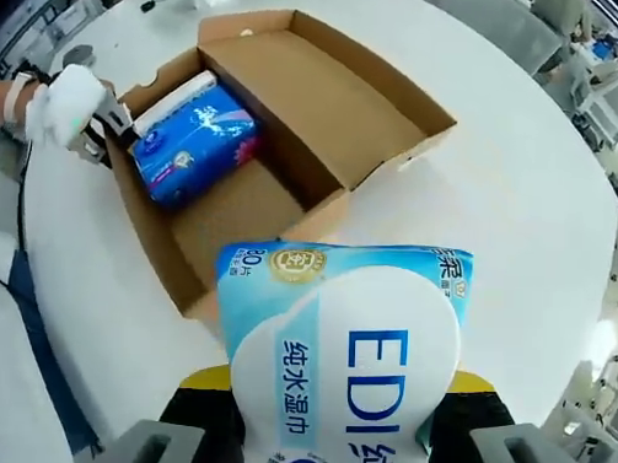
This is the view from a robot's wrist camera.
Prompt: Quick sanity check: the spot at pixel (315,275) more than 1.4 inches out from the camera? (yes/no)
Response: yes

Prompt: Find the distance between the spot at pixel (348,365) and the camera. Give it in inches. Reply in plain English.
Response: The camera is separated from the spot at pixel (348,365) by 2.5 inches.

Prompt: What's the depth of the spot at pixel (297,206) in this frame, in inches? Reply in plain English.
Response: The photo places the spot at pixel (297,206) at a depth of 11.0 inches.

